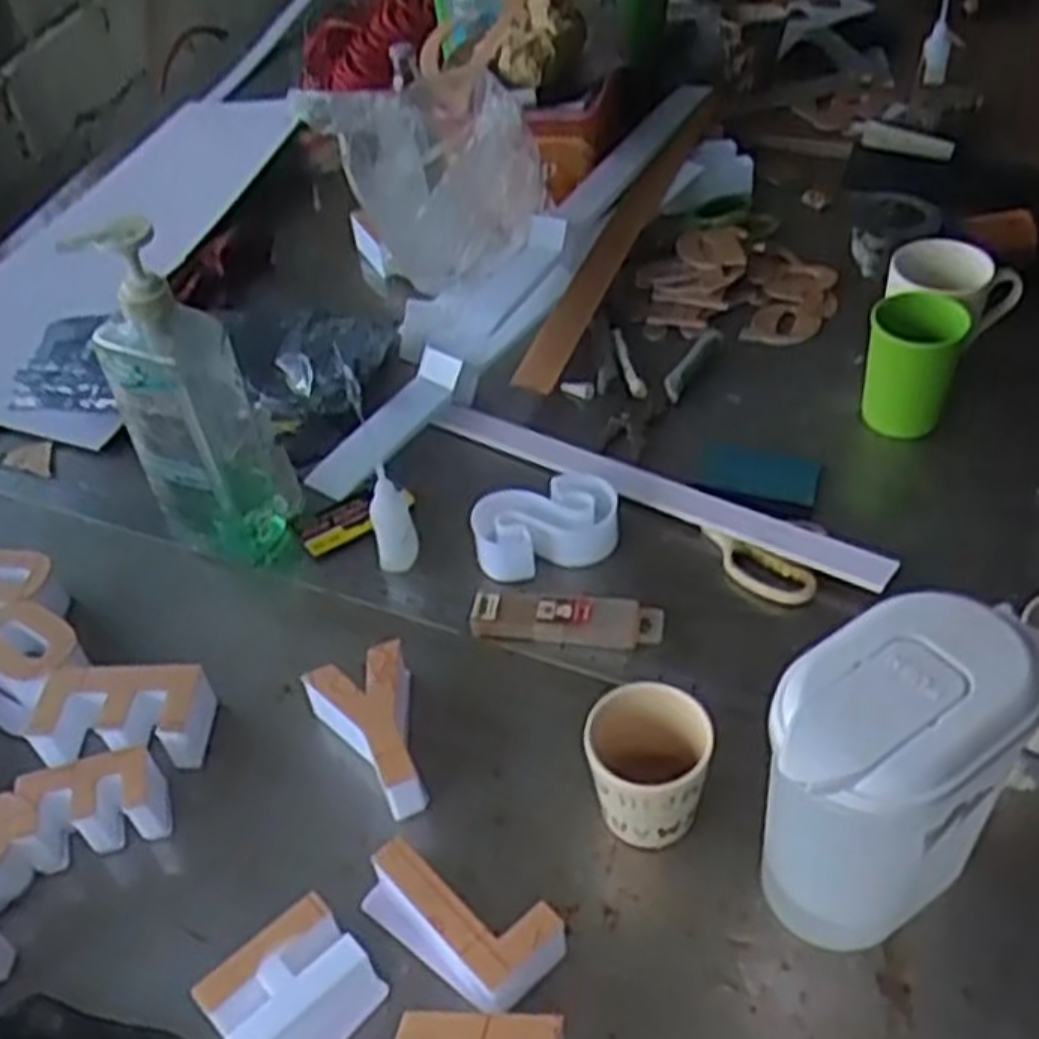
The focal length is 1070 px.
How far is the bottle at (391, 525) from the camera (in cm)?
82.7
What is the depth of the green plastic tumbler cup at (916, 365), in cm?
89.6
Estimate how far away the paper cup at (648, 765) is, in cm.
65.2
